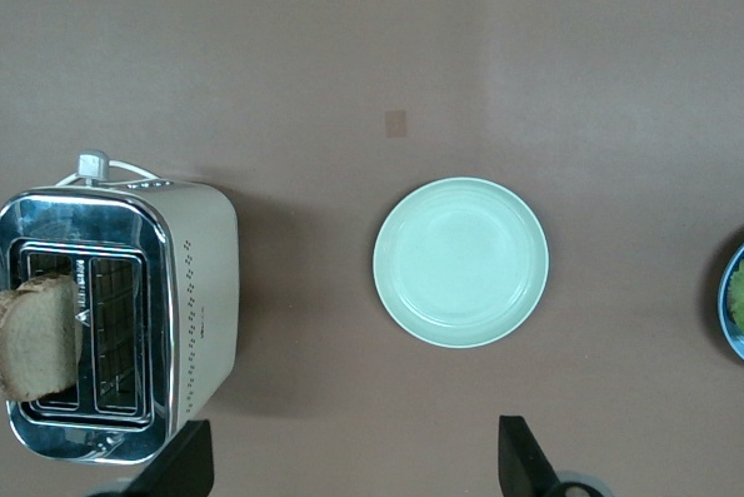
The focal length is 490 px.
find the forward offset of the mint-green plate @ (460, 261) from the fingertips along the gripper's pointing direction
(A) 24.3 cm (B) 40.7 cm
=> B
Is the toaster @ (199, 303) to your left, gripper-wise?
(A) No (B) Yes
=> B
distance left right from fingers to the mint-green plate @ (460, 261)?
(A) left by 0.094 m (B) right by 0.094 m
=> B
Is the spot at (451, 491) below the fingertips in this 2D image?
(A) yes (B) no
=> A
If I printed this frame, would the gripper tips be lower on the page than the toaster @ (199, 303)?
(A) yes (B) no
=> A
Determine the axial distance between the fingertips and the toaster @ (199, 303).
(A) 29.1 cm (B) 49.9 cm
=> A
